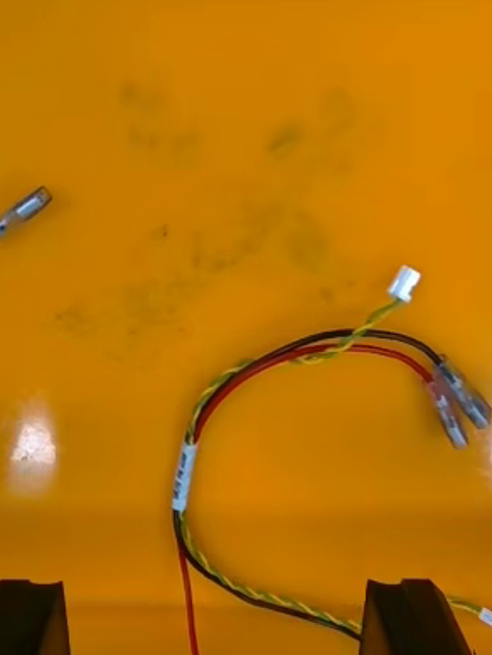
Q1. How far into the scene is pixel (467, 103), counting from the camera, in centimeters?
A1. About 16 centimeters.

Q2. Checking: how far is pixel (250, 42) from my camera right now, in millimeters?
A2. About 148 millimeters.

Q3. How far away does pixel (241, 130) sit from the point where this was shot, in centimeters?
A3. About 16 centimeters.

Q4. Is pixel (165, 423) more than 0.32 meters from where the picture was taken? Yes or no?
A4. No.

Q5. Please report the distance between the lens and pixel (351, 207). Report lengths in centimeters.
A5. About 17 centimeters.

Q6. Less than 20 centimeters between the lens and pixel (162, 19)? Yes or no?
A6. Yes.

